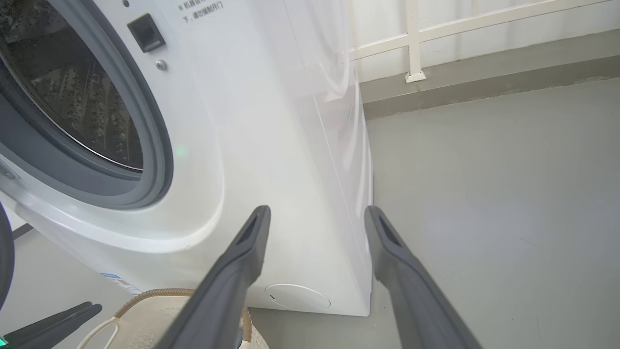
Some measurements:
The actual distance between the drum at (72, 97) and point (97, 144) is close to 0.096 meters.
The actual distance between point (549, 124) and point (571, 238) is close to 0.350 meters.
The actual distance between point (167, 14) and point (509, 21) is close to 0.938 meters.
